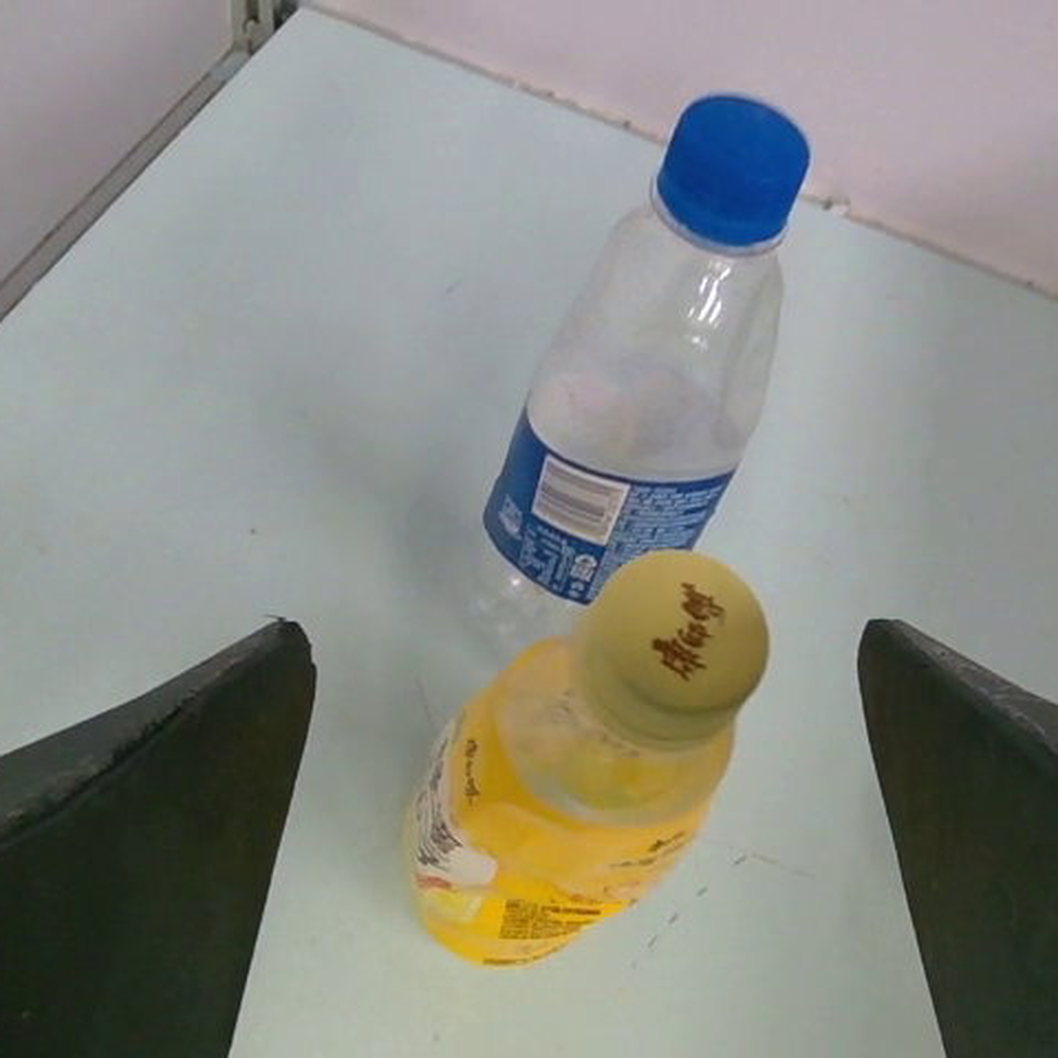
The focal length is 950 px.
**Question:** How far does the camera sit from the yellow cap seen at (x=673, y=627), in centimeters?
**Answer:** about 15.0 centimeters

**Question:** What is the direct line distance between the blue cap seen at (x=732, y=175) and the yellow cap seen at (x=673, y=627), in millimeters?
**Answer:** about 100 millimeters

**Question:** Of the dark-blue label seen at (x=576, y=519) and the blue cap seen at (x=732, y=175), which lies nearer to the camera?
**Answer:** the blue cap

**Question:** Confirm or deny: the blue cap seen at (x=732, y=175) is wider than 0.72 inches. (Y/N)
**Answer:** Y

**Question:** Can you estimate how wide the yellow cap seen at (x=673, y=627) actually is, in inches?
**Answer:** about 1.1 inches

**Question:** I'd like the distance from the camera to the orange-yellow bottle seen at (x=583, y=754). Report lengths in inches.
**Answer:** about 6.6 inches

